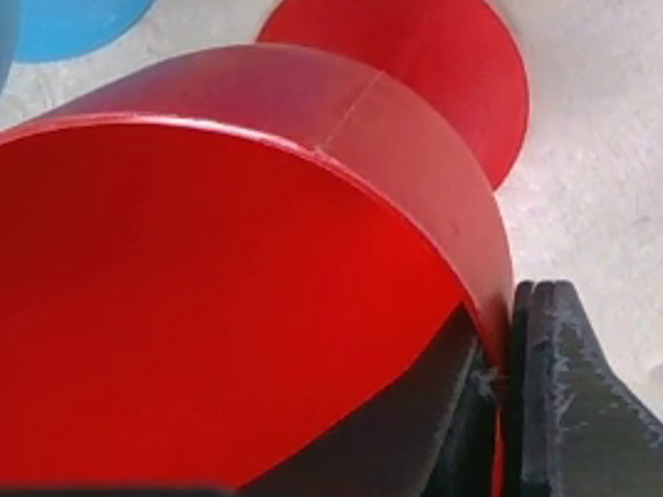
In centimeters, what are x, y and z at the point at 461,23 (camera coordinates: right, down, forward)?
(3.3, -5.8, 27.3)

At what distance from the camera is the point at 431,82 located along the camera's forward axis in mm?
272

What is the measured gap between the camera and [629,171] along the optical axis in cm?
29.5

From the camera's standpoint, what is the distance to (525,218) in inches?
11.96

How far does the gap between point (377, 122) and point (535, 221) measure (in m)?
0.175

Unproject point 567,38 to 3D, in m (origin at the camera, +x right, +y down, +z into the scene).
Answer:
(0.064, -0.057, 0.282)

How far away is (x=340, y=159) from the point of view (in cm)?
11.8

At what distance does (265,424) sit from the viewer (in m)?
0.177

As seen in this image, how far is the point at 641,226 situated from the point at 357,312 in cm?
15.5

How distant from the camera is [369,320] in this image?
0.172m

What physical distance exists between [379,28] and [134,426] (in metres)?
0.135

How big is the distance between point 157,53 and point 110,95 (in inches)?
6.63

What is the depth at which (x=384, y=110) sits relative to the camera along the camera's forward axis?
5.60 inches

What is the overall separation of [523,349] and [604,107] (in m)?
0.184

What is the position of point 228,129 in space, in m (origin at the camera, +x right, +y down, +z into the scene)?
(-0.010, -0.013, 0.118)

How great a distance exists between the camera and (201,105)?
0.124 meters

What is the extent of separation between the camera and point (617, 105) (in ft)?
0.945

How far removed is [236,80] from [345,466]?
6.3cm
